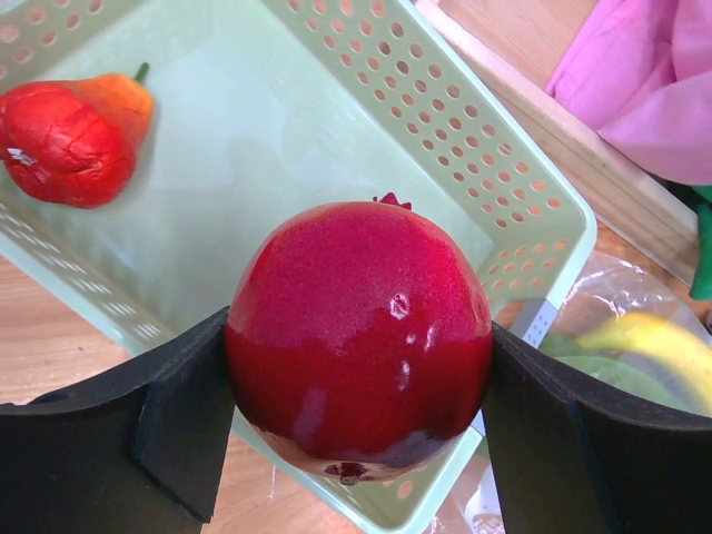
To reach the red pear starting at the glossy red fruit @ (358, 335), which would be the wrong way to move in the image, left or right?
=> right
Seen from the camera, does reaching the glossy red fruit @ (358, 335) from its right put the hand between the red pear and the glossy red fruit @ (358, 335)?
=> no
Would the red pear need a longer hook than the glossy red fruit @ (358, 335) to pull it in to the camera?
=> yes
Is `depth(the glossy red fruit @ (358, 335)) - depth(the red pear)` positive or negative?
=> negative
